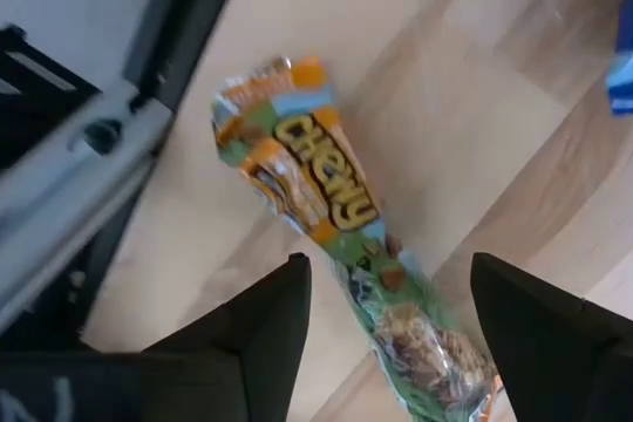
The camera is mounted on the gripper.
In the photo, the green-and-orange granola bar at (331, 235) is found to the left of the gripper.
